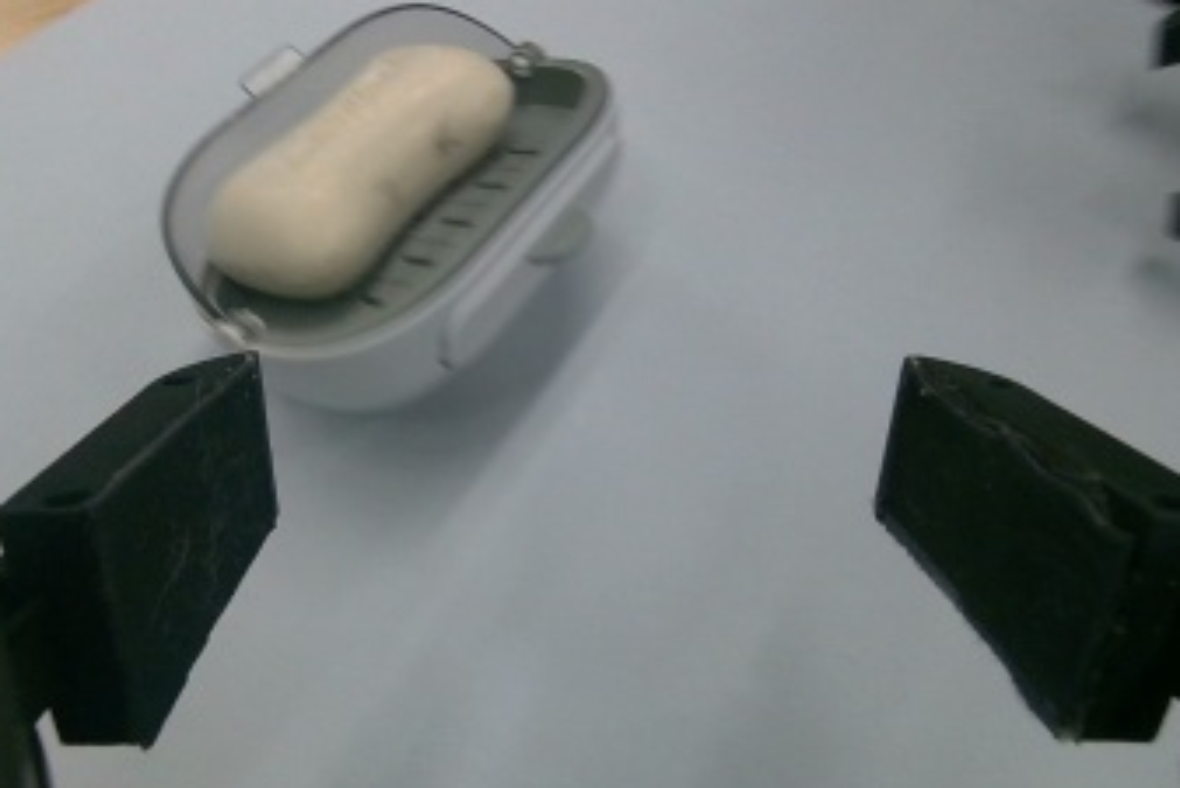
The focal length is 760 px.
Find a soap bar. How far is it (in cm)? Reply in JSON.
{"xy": [313, 204], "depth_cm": 17.5}
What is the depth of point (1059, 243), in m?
0.284
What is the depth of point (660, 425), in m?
0.229
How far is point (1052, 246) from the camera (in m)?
0.283
